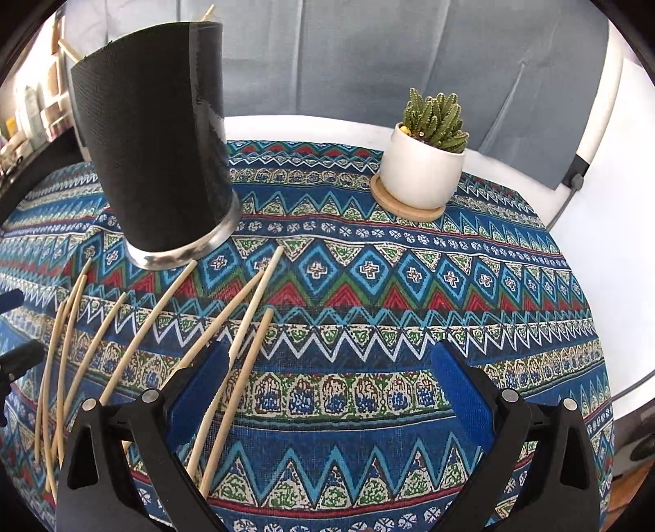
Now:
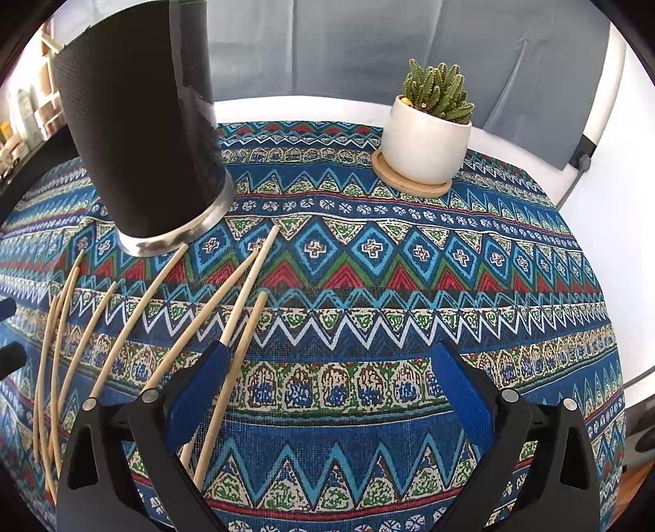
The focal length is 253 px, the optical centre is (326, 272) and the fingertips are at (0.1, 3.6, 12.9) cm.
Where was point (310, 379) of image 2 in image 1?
[312, 388]
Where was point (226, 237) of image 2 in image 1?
[233, 255]
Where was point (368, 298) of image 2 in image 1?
[365, 315]
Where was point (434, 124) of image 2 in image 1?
[430, 153]
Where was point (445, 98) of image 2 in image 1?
[441, 128]
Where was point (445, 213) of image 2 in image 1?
[438, 236]
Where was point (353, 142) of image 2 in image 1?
[353, 165]
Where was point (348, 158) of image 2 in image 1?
[348, 182]
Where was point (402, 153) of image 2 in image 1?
[399, 179]
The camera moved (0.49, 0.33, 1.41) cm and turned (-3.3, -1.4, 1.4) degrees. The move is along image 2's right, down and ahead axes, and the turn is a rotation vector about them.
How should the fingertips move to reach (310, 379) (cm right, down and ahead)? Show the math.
In image 1: (312, 388)
Lens distortion: small
Without the rotation = (312, 388) rotated by (3.3, 1.4, -1.4) degrees = (321, 371)
Disparity in x = 321 - 310 = 11 px
Pixels from centre = 321 - 326 = -5 px
Depth = (focal length * move right - pixels from centre * move ahead) / disparity = (253 * 0.49 - (-5) * 1.41) / 11 = (123.97 - (-7.05)) / 11 = 131.02 / 11 = 11.9 cm
Right of the camera ~ -0.8 cm
Down from the camera ~ 5.4 cm
Offset = (right, down, depth) - fingertips = (-0.8, 5.4, 11.9) - (0.1, 3.6, 12.9) = (-0.9, 1.8, -1.0) cm
Would the fingertips close on that exact spot? maybe
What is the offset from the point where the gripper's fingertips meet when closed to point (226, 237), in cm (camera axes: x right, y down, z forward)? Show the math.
In image 1: (233, 255)
Lens distortion: too large to triangulate
Estimated depth ~ 16.2 cm
Right of the camera ~ -6.9 cm
Down from the camera ~ -2.4 cm
Offset = (right, down, depth) - fingertips = (-6.9, -2.4, 16.2) - (0.1, 3.6, 12.9) = (-7.0, -6.0, 3.3) cm
Would the fingertips close on that exact spot? no
